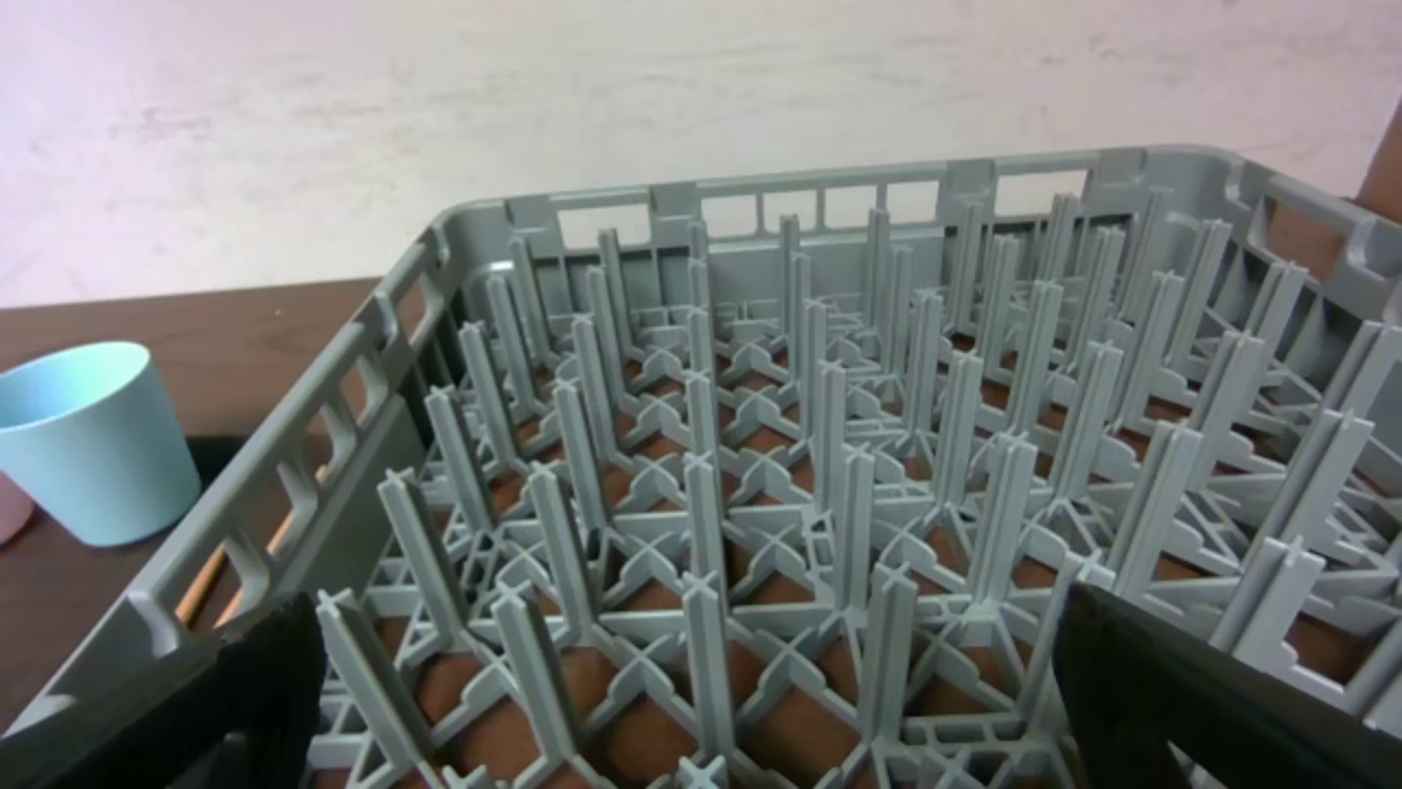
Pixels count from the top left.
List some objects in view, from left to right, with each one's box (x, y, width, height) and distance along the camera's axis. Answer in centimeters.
- light blue cup: [0, 342, 199, 204], 31.5 cm
- gray plastic dish rack: [18, 147, 1384, 640], 35.8 cm

